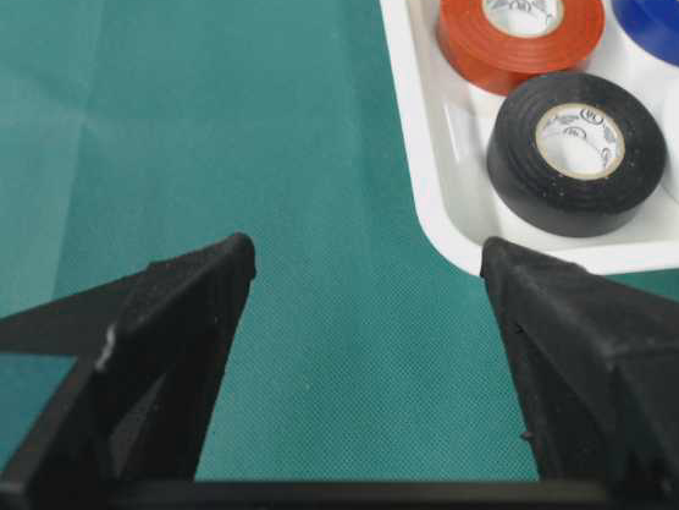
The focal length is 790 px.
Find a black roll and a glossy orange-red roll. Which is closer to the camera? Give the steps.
Black roll: at (563, 105), depth ≈ 33.4 cm
Glossy orange-red roll: at (522, 15), depth ≈ 37.9 cm
Depths: 33.4 < 37.9
Closer to the camera: black roll
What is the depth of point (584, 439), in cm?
11.9
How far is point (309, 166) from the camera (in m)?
0.331
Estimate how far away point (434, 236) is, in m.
0.276
